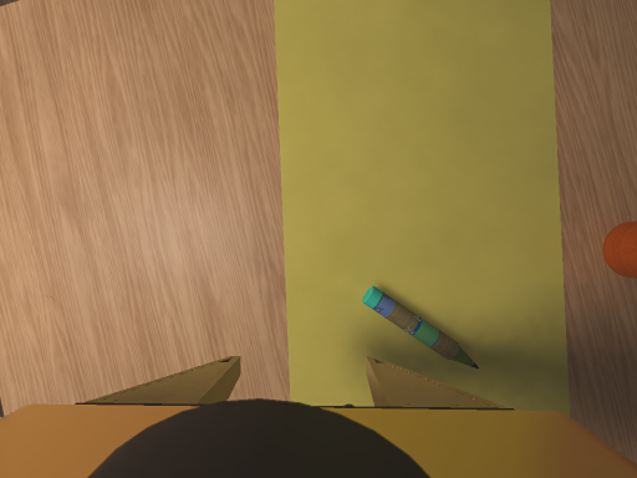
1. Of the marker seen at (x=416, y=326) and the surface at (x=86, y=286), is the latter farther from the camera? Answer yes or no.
Yes
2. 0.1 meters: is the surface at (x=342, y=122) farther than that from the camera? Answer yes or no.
Yes
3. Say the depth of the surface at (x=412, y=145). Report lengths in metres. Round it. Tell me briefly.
Looks like 0.21 meters.
